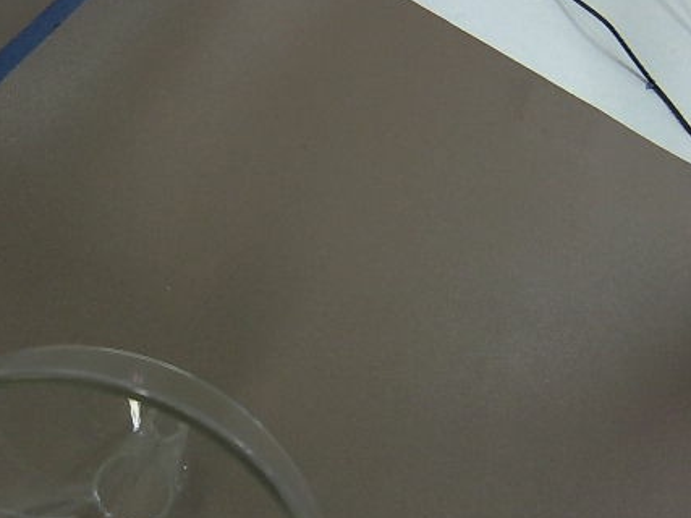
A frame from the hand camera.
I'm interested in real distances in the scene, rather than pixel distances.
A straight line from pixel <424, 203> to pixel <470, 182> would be 2.7 cm long.
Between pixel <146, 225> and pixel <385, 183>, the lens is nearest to pixel <146, 225>.
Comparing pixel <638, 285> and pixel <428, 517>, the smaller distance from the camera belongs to pixel <428, 517>.
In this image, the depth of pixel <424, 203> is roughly 32.7 cm.
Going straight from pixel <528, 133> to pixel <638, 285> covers 8.5 cm.
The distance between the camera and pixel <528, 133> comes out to 36.5 cm.
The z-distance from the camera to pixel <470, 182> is 34.1 cm.
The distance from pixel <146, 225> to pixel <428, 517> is 14.5 cm.
